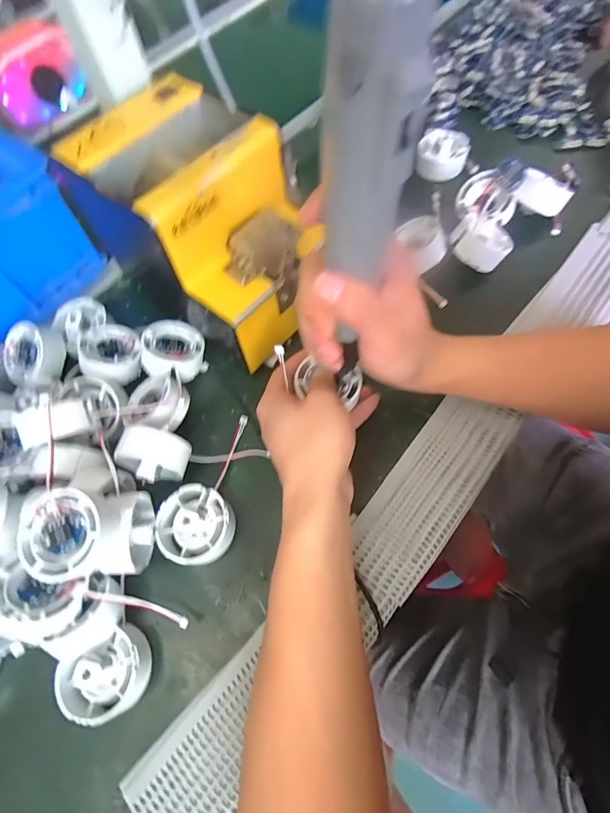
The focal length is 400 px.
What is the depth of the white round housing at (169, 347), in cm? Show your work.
Edges: (141, 350), (204, 350)
Real size ≈ 5.9 cm
Size in the image = 204 - 141 = 63 px
Depth = focal length · real size / size in the image = 400 · 5.9 / 63 = 37.5 cm
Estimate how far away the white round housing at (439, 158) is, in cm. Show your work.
Edges: (416, 153), (469, 153)
Real size ≈ 6.2 cm
Size in the image = 469 - 416 = 53 px
Depth = focal length · real size / size in the image = 400 · 6.2 / 53 = 46.8 cm
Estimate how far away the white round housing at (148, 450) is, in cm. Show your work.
Edges: (117, 443), (187, 466)
Real size ≈ 5.8 cm
Size in the image = √((187 - 117)² + (466 - 443)²) = 74 px
Depth = focal length · real size / size in the image = 400 · 5.8 / 74 = 31.4 cm
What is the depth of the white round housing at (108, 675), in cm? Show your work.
Edges: (57, 707), (151, 650)
Real size ≈ 7.3 cm
Size in the image = √((151 - 57)² + (707 - 650)²) = 110 px
Depth = focal length · real size / size in the image = 400 · 7.3 / 110 = 26.5 cm
